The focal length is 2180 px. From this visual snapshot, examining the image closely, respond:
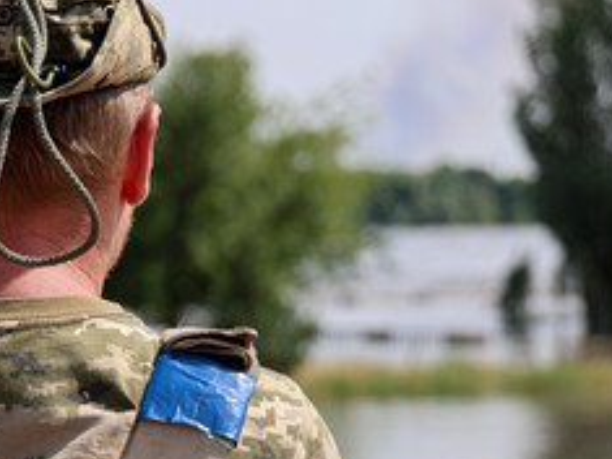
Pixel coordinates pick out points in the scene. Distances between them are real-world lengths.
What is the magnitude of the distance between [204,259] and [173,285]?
618 millimetres

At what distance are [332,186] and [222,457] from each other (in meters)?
29.5

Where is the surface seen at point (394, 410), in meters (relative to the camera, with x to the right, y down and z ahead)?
(1.18, 2.42, 29.64)

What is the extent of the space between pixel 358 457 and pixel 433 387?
842 cm

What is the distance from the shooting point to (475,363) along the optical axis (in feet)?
116

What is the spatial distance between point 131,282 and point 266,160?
2.61 m

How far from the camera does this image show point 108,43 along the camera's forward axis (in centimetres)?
203

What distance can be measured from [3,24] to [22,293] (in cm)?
26

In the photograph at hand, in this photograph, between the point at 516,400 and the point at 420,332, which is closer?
the point at 516,400

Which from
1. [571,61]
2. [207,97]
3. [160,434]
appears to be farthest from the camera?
[571,61]

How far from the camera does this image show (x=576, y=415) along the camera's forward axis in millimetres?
29404

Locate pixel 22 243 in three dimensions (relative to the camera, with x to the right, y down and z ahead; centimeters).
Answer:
(-27, 1, 208)

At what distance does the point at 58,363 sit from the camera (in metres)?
2.05

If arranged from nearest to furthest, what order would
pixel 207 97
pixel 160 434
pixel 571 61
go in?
pixel 160 434, pixel 207 97, pixel 571 61

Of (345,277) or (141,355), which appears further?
(345,277)

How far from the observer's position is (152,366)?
2.08m

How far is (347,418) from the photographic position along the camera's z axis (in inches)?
1123

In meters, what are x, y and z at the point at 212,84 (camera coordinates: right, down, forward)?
(-1.28, -1.97, 29.78)

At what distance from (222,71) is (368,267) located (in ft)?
17.2

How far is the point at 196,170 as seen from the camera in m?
30.1

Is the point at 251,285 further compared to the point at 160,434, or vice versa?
the point at 251,285

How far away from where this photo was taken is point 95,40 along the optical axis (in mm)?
2066

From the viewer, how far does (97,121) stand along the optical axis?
6.77ft
